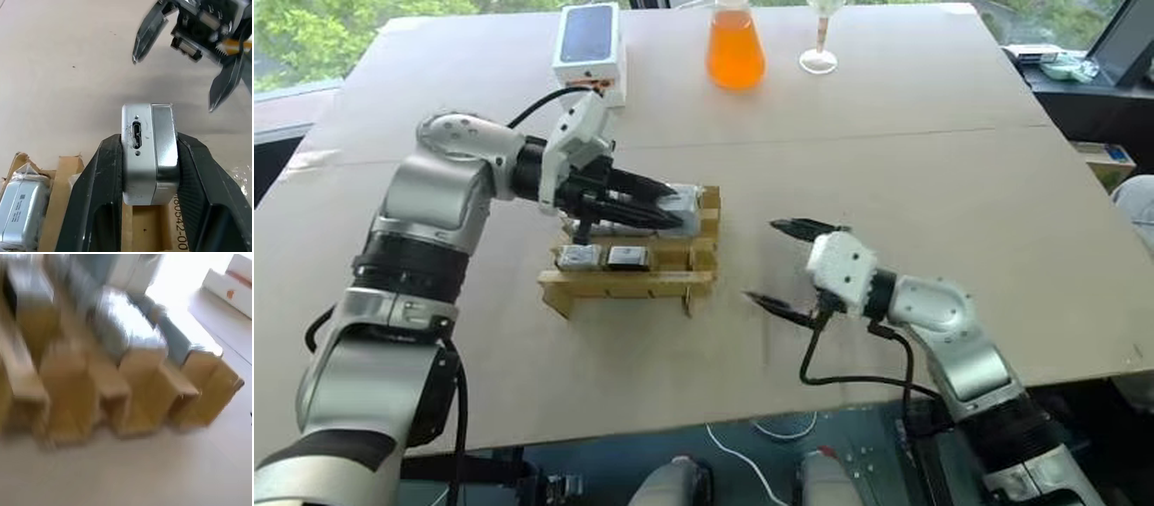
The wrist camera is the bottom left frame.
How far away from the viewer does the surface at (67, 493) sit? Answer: Roughly 16.6 cm from the viewpoint.
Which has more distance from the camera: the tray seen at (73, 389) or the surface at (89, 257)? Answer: I think the surface at (89, 257).
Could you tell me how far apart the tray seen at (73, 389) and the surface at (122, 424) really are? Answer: Roughly 3.4 cm in a straight line.
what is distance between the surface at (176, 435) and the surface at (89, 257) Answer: roughly 12.9 cm
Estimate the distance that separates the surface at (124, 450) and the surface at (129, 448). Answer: Around 0.4 cm, point to point.
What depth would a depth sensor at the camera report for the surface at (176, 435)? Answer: Roughly 23.3 cm.
